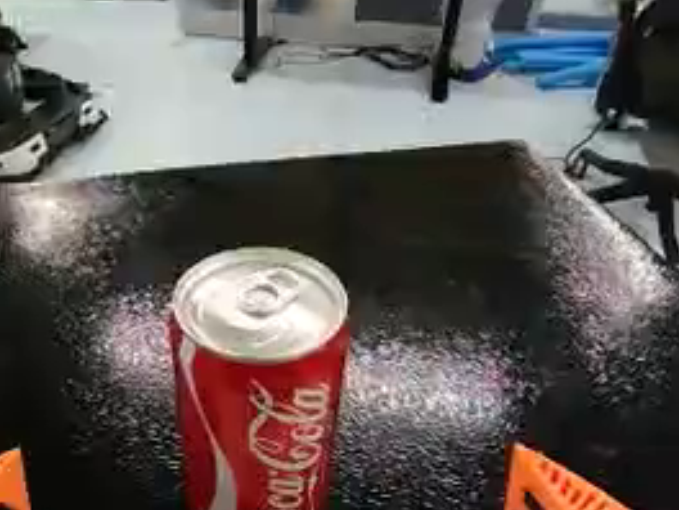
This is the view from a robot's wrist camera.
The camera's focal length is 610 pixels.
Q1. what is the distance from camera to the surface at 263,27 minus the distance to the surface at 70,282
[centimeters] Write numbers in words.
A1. two hundred seventy-nine centimetres

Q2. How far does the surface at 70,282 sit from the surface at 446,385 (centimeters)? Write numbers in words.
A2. twenty-two centimetres

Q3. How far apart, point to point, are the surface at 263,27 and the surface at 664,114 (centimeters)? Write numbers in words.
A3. one hundred ninety-eight centimetres

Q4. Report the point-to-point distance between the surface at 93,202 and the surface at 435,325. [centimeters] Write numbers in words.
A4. twenty-five centimetres

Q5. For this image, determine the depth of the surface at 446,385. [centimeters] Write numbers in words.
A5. thirty-one centimetres

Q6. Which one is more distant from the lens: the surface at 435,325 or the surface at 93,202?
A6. the surface at 93,202

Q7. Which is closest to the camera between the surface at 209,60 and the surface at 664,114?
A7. the surface at 664,114

